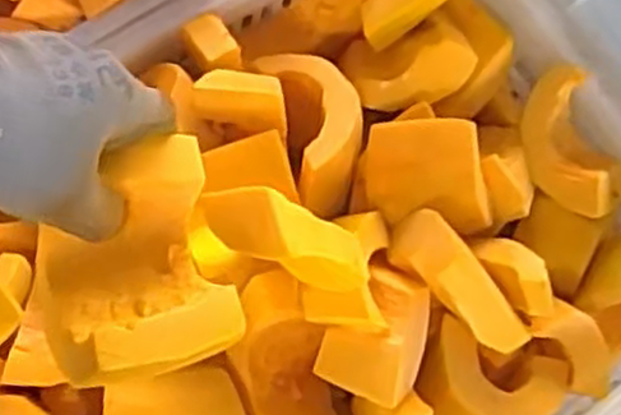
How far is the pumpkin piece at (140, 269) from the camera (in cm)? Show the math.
Opposite edges: (112, 154), (171, 371)
Actual size ≈ 10.6 cm
Apparent size = √((171 - 112)² + (371 - 154)²) = 225 px
Focal length ≈ 920 px
Distance from the camera = focal length · actual size / apparent size = 920 · 10.6 / 225 = 43.3 cm
